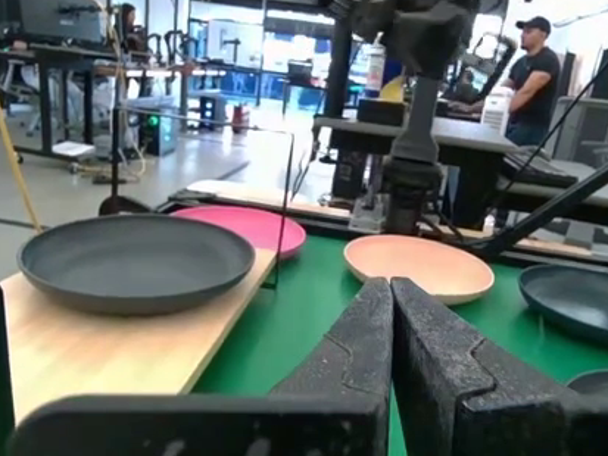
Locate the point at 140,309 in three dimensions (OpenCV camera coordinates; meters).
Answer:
(-0.130, 0.065, 0.393)

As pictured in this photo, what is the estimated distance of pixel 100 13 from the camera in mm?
3824

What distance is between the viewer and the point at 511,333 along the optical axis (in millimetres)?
511

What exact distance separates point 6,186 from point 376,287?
12.591 ft

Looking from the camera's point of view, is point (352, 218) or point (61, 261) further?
point (352, 218)

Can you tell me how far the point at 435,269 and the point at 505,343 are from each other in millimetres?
165

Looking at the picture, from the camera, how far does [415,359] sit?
0.078m

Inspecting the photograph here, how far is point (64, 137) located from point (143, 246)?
4.365 m

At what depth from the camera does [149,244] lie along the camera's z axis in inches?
20.55

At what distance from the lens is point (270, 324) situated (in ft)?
1.623

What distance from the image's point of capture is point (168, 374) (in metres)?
0.346

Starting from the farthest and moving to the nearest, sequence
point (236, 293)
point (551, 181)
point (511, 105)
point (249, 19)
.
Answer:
1. point (249, 19)
2. point (511, 105)
3. point (551, 181)
4. point (236, 293)

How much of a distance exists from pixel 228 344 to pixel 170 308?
8.2 centimetres

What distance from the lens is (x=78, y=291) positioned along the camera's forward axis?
1.270 feet

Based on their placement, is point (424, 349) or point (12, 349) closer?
point (424, 349)

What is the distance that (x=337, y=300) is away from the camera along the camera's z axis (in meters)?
0.556

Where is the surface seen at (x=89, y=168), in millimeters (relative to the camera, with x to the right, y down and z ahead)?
(-1622, -453, 3748)

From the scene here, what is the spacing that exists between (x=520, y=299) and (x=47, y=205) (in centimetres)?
313.3

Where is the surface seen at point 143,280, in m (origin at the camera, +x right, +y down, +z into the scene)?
(-0.154, 0.050, 0.474)

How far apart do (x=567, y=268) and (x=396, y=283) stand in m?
0.654

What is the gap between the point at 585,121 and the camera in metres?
1.968

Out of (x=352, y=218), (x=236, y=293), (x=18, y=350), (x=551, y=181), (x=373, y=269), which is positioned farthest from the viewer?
(x=551, y=181)

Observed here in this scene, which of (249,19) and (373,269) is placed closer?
(373,269)
